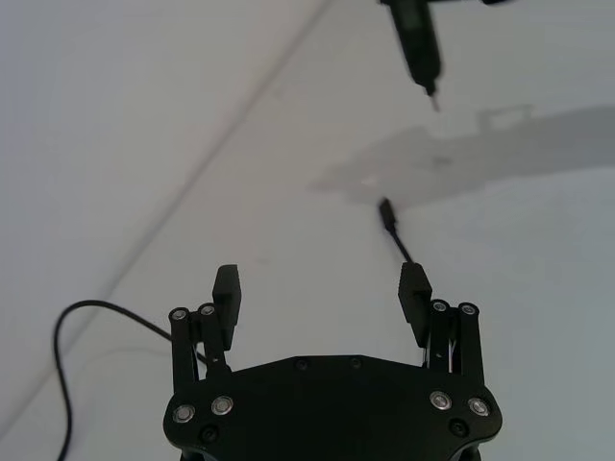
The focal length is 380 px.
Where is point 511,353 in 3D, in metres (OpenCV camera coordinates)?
(0.121, 0.072, 0.221)

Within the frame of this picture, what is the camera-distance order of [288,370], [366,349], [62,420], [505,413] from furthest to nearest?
[62,420], [366,349], [505,413], [288,370]

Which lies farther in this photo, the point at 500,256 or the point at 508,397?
the point at 500,256

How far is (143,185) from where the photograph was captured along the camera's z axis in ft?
1.440

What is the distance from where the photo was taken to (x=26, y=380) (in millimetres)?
358

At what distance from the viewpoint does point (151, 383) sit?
0.973 feet

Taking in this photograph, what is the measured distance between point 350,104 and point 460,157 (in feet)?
0.540

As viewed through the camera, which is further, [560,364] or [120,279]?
[120,279]

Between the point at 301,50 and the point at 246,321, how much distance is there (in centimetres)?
45.8

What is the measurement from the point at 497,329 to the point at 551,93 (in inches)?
10.04

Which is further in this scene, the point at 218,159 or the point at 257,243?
the point at 218,159

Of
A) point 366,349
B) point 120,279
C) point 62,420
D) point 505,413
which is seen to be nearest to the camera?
point 505,413

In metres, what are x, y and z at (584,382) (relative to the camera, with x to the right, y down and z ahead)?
(0.150, 0.081, 0.201)

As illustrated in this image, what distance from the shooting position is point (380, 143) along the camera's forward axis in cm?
38.1

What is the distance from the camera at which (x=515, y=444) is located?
0.193 metres

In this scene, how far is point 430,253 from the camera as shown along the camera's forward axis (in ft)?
0.923

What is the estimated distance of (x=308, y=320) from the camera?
278mm

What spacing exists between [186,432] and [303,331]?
18.5 cm

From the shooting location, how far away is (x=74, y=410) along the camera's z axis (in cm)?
31.1

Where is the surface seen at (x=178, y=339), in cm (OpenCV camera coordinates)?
(-4.6, 3.8, 13.5)

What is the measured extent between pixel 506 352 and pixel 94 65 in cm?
43.2

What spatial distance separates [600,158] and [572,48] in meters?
0.174

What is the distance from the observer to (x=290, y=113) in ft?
1.569
